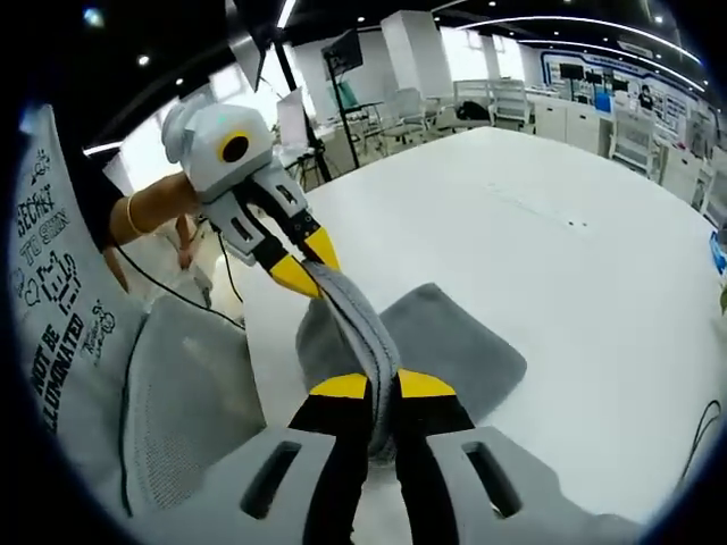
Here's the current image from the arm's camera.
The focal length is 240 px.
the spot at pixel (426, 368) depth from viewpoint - 24.2cm.
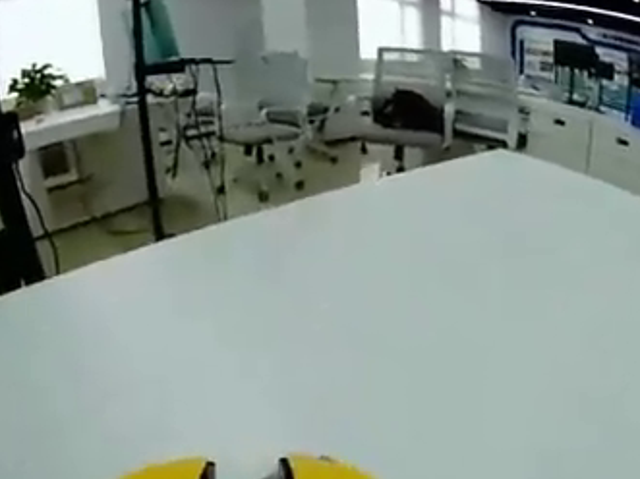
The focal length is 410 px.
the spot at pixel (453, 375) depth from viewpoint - 19.4cm.
